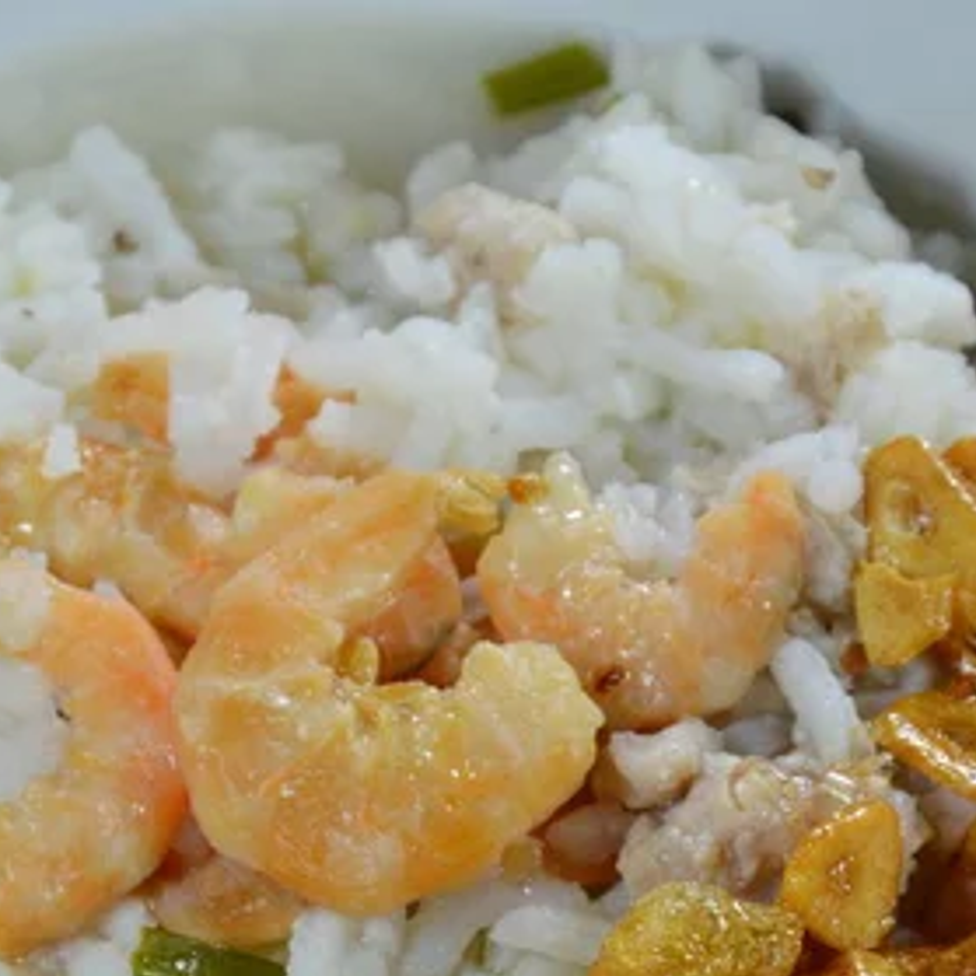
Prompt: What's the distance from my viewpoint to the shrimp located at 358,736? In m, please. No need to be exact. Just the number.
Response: 0.23

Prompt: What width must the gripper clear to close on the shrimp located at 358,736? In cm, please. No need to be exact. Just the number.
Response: 3

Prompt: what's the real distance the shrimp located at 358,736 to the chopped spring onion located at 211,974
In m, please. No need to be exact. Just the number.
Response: 0.02

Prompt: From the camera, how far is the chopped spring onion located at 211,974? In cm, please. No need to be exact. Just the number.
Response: 24

